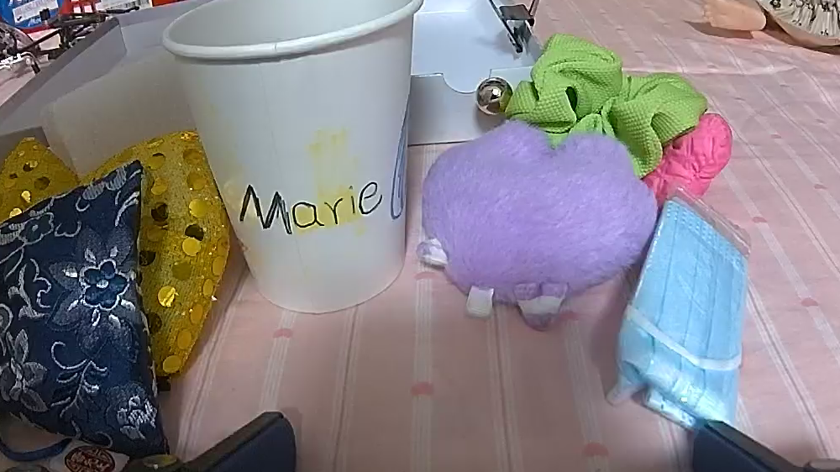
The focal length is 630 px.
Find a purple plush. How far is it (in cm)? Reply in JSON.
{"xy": [536, 212], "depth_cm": 18.1}
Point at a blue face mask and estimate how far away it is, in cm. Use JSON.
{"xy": [687, 322], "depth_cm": 16.3}
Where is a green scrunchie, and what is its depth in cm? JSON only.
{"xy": [603, 99], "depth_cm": 22.5}
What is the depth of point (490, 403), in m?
0.17
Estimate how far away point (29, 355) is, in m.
0.13
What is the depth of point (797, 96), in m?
0.34
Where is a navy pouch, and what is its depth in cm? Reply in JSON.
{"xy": [57, 313], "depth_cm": 12.8}
